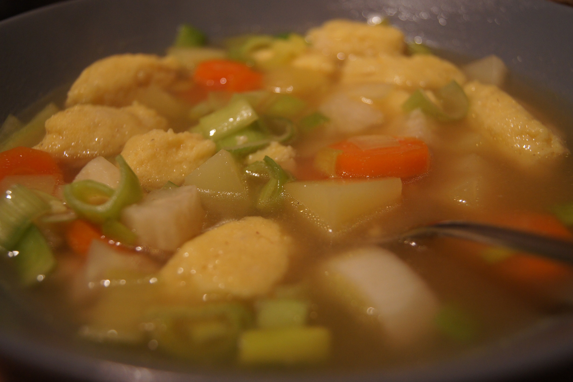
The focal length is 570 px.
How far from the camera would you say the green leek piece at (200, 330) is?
124 mm from the camera.
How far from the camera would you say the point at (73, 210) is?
147 mm from the camera.
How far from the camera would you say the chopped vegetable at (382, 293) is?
134 mm from the camera.
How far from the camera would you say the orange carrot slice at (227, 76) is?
231 mm from the camera.
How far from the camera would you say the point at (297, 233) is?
154 mm from the camera.
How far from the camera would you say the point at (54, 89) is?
211 mm from the camera.
